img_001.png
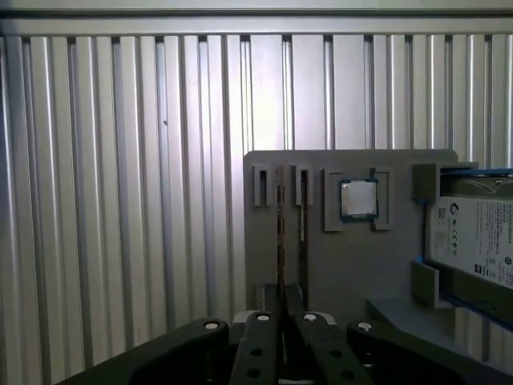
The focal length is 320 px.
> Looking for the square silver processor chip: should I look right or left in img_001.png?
right
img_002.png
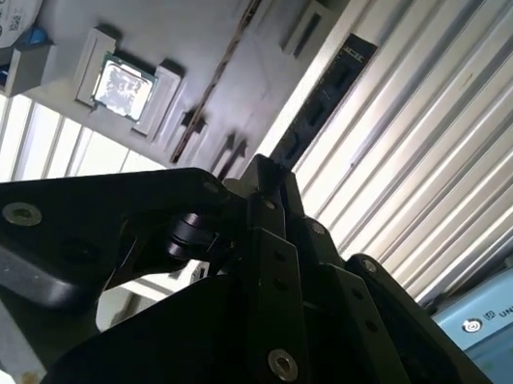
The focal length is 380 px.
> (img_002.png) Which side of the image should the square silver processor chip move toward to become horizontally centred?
right
